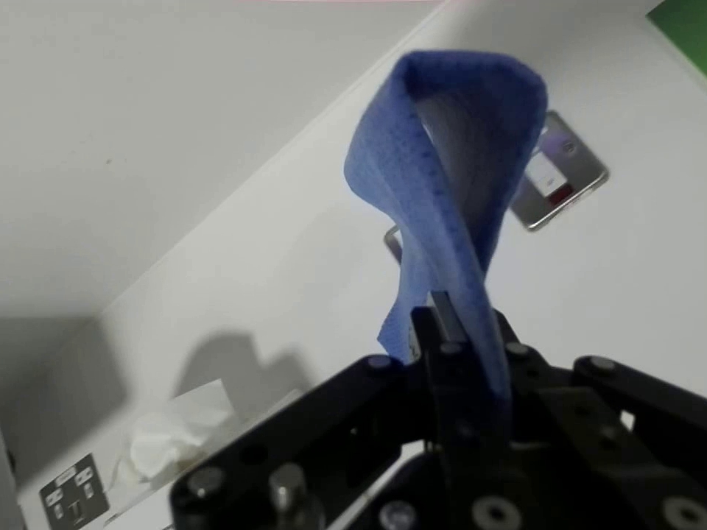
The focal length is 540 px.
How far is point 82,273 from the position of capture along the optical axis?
27.08 inches

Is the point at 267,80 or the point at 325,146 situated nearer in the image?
the point at 267,80

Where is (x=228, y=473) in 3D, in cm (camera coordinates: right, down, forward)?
(-2.0, 3.4, 8.8)

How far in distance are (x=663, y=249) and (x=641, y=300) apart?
4.8cm

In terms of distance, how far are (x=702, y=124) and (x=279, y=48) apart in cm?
38.6

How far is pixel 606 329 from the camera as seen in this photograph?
48.4cm

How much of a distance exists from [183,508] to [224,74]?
19.25 inches

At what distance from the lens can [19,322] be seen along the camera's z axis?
717 mm

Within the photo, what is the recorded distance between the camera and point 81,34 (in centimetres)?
40.3

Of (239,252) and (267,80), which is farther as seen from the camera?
(239,252)

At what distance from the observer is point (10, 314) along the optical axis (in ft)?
2.273

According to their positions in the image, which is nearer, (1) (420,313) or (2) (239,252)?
(1) (420,313)

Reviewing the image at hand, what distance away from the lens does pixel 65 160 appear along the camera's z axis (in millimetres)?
504

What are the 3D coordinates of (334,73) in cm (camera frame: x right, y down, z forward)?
(-2.0, -20.9, 59.3)

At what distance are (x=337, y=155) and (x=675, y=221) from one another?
36.0 centimetres

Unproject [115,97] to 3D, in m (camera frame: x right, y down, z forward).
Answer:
(-0.204, -0.144, 0.469)

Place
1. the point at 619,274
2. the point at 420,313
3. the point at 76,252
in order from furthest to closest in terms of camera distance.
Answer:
the point at 76,252 > the point at 619,274 > the point at 420,313

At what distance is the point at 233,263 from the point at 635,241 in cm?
46.9

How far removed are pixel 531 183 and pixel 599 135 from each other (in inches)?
2.94

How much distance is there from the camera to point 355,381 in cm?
11.5

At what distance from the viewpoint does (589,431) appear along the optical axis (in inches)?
3.75

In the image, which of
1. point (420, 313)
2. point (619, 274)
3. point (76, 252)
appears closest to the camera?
point (420, 313)

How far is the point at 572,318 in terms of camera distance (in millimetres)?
499
